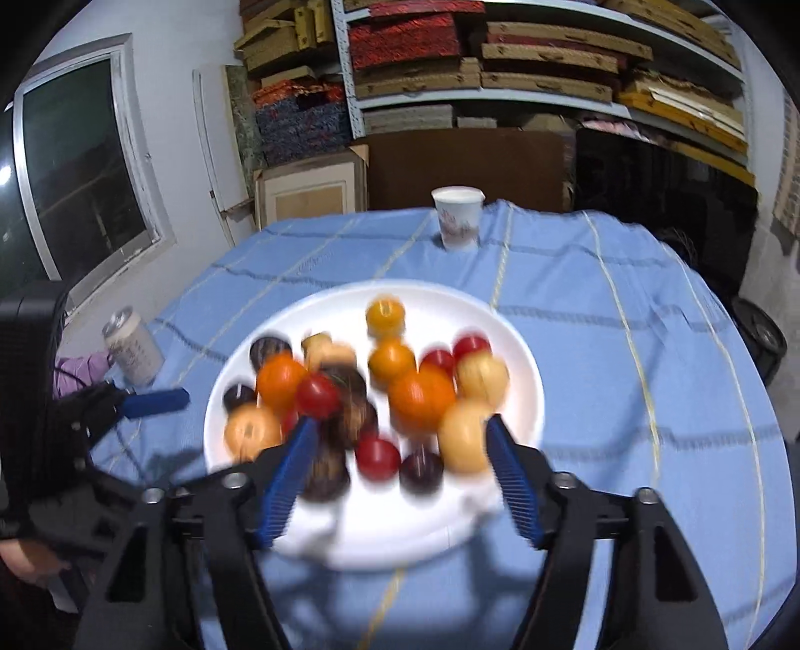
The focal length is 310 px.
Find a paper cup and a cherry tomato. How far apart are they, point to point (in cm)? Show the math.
Paper cup: at (459, 206), depth ≈ 38.6 cm
Cherry tomato: at (318, 398), depth ≈ 16.5 cm
Gap across the image ≈ 24.8 cm
Depth gap = 38.6 − 16.5 = 22.1 cm
Total distance = √(gap across the image² + depth gap²) = √(24.8² + 22.1²) = 33.2 cm
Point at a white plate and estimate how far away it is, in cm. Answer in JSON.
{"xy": [381, 526], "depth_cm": 16.0}
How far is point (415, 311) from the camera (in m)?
0.298
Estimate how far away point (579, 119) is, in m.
0.867
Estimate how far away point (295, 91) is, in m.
1.141
